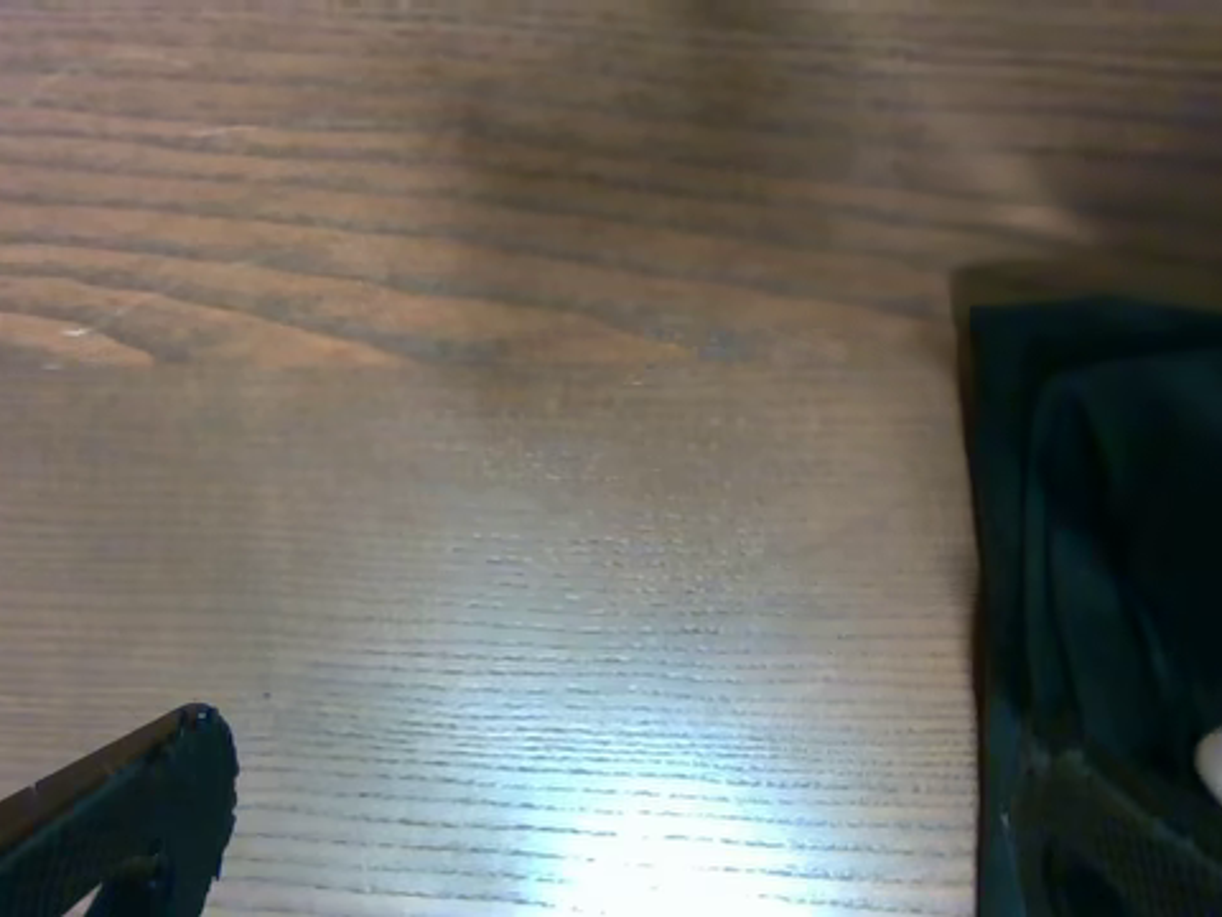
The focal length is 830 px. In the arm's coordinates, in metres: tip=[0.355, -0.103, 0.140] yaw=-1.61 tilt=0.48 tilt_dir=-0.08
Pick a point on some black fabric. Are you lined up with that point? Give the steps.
Black fabric: pixel (1195, 436)
Going straight down, the gripper lands at: (594, 587)
Gap right in the picture: about 0.178 m
Gap up in the picture: about 0.046 m
Picture right, in the arm's axes = (cos(yaw), sin(yaw)) = (cos(-1.61), sin(-1.61)) = (-0.039, -0.999)
Picture up, in the arm's axes = (-sin(yaw), cos(yaw)) = (0.999, -0.039)
Move = gap right * picture right + gap up * picture up = 0.178 * (-0.039, -0.999) + 0.046 * (0.999, -0.039) = (0.039, -0.180) m
Target = tip + move = (0.355, -0.103) + (0.039, -0.180) = (0.394, -0.283) m
Distance to move = sqrt(0.039^2 + (-0.180)^2) = 0.184 m
Lined up (within 0.02 m)? 0.184 >= 0.02, so no
